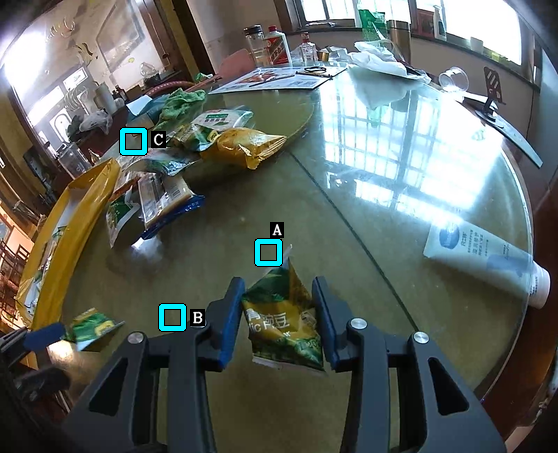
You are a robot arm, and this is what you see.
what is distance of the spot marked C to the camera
17.1 inches

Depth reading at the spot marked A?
7.2 inches

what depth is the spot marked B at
6.5 inches

